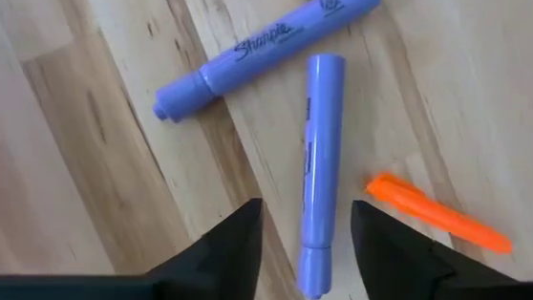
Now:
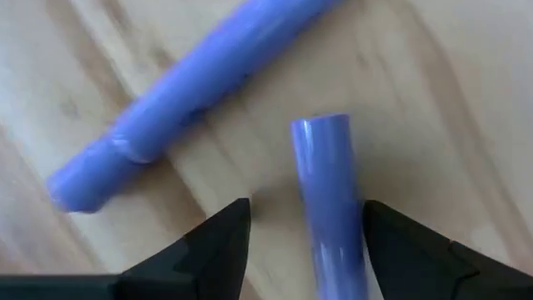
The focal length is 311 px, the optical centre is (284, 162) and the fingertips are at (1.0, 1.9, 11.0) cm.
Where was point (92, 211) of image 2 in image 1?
[173, 121]
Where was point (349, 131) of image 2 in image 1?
[344, 72]
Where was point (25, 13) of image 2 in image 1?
out of view
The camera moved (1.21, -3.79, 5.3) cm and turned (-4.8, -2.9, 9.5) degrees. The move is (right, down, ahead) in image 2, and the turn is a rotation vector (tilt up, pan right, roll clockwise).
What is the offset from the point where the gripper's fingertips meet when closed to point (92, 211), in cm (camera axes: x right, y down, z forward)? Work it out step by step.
Same point in image 1: (173, 121)
Lens distortion: small
Corrected for the turn = (173, 121) rotated by (4.8, 2.9, -9.5) degrees = (182, 113)
Parallax in y = 113 - 211 = -98 px
Pixels from centre = 113 - 162 = -49 px
Depth = (focal length · move down - pixels from centre · move ahead) / parallax = (311 · (-3.79) - (-49) · 5.3) / (-98) = (-1178.69 - (-259.7)) / (-98) = -918.99 / (-98) = 9.4 cm
Right of the camera = (x - centre x) · depth / focal length = (92 - 284) · 9.4 / 311 = -5.8 cm
Down from the camera = (y - centre y) · depth / focal length = (211 - 162) · 9.4 / 311 = 1.5 cm
Offset = (right, down, depth) - fingertips = (-5.8, 1.5, 9.4) - (1.0, 1.9, 11.0) = (-6.8, -0.4, -1.6) cm
Would closing now pinch that exact spot? no
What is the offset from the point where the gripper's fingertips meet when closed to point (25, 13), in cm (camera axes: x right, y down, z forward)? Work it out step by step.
Same point in image 1: out of view, so can't triangulate
Depth ≈ 10.3 cm
Right of the camera = (x - centre x) · depth / focal length = (25 - 284) · 10.3 / 311 = -8.6 cm
Down from the camera = (y - centre y) · depth / focal length = (13 - 162) · 10.3 / 311 = -4.9 cm
Offset = (right, down, depth) - fingertips = (-8.6, -4.9, 10.3) - (1.0, 1.9, 11.0) = (-9.6, -6.8, -0.7) cm
Would closing now pinch that exact spot? no
